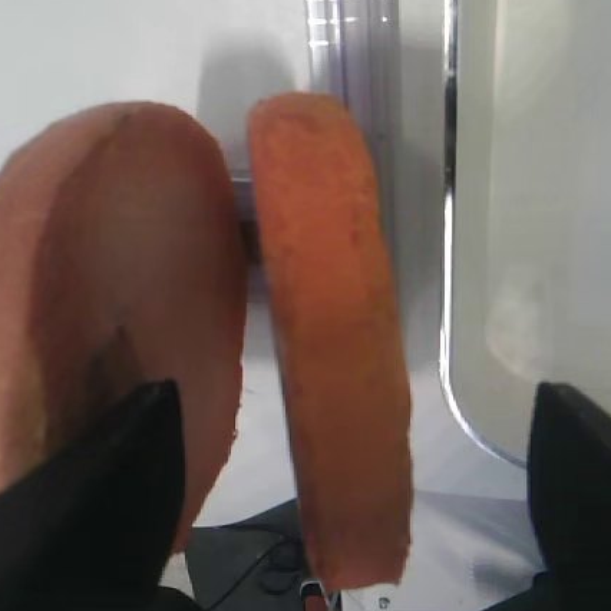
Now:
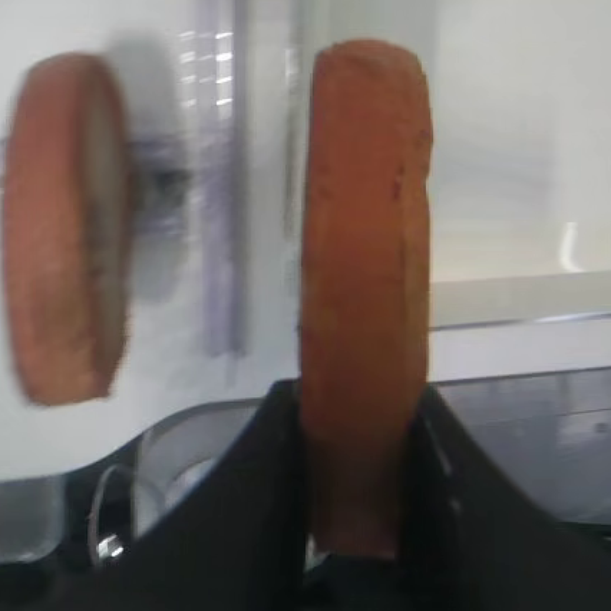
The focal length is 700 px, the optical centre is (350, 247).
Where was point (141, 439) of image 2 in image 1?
[272, 515]
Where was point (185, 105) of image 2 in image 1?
hidden
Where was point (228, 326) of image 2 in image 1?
hidden
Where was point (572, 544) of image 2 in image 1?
on the gripper
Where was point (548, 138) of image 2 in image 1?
out of view
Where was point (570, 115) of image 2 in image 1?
out of view
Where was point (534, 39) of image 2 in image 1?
out of view
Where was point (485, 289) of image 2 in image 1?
out of view
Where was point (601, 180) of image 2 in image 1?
out of view
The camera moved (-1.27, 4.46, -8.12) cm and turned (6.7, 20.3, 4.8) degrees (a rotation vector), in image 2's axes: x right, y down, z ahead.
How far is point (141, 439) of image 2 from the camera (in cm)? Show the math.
Same point in image 1: (272, 515)
Lens distortion: small
Corrected for the turn = (272, 515) rotated by (-6.7, -20.3, -4.8) degrees = (17, 669)
Parallax in y = 669 - 439 = 230 px
Pixels from centre = 669 - 247 = 422 px
Depth = (focal length * move down - pixels from centre * move ahead) / parallax = (700 * 4.46 - 422 * (-8.12)) / 230 = (3122 - (-3426.64)) / 230 = 6548.64 / 230 = 28.5 cm
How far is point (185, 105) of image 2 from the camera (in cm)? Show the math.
Same point in image 1: hidden, so can't triangulate
Depth by eye: about 24.7 cm
